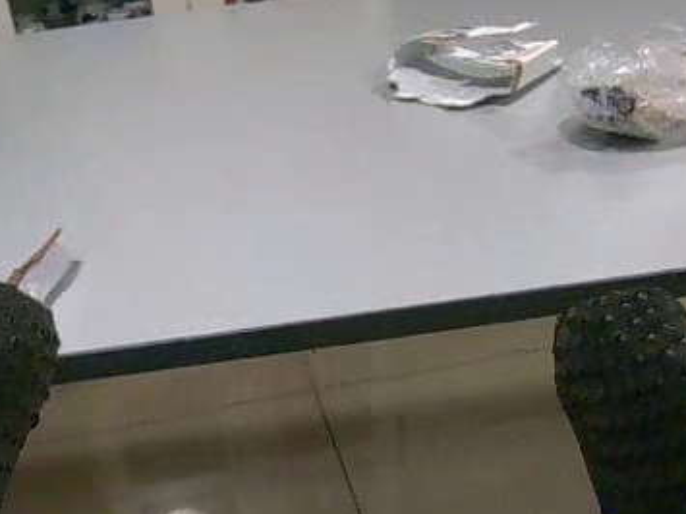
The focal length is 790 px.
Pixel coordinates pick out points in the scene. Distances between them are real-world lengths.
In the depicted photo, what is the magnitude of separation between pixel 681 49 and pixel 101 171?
1.241ft

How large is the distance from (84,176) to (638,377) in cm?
47.8

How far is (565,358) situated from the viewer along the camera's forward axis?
0.346 ft

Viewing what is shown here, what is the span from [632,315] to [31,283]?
1.154ft

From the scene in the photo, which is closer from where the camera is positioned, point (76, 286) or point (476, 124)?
point (76, 286)

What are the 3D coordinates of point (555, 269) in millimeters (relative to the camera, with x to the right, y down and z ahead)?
(99, 6, 379)

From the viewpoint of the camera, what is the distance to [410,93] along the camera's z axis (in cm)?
60.2

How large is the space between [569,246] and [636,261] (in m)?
0.031

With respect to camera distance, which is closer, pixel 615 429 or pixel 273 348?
pixel 615 429

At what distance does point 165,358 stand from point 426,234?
0.153 m

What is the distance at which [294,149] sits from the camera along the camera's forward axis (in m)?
0.528

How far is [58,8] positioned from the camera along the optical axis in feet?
4.328

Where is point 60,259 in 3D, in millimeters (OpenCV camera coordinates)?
(-155, 2, 411)

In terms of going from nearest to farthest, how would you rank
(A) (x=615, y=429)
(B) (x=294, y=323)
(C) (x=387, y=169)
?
(A) (x=615, y=429) < (B) (x=294, y=323) < (C) (x=387, y=169)

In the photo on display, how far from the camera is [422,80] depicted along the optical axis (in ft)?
2.036

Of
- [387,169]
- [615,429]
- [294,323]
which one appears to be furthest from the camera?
[387,169]

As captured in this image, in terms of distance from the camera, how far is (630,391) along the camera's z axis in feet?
0.293

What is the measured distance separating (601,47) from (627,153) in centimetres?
7.2

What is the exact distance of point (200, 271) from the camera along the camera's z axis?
1.293ft

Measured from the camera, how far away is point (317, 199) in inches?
18.09

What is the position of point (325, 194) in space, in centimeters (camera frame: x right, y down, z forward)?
(-1.1, -3.7, 46.6)

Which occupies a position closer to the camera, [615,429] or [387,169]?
[615,429]

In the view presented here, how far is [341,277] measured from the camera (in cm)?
38.4
